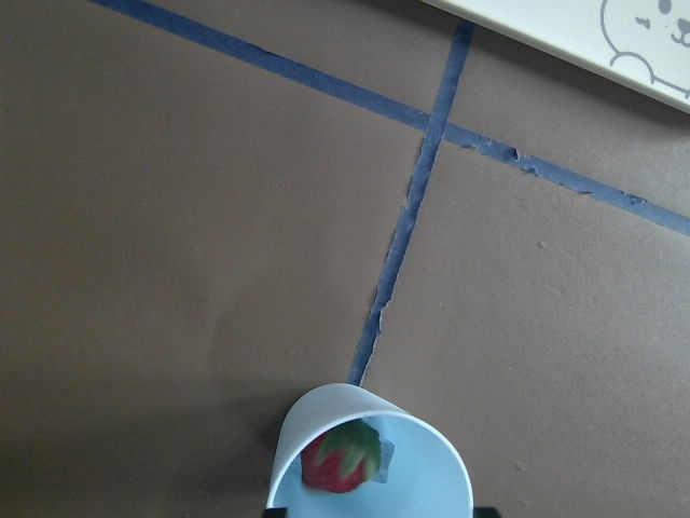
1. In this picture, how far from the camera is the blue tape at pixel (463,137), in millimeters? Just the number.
273
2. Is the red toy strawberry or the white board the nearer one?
red toy strawberry
